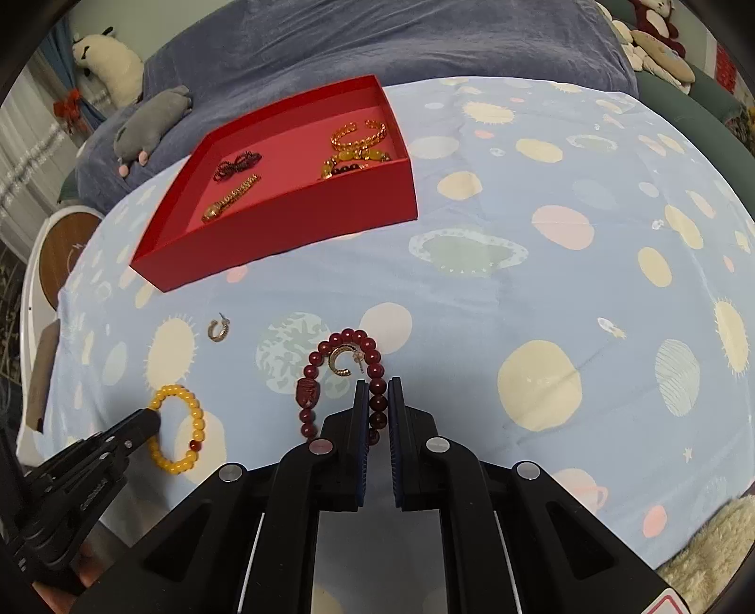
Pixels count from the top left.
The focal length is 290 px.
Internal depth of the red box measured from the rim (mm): 48 mm
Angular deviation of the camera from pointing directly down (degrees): 32 deg
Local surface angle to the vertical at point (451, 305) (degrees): 90 deg
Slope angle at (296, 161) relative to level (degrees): 1 deg
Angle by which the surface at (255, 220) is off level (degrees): 88 deg
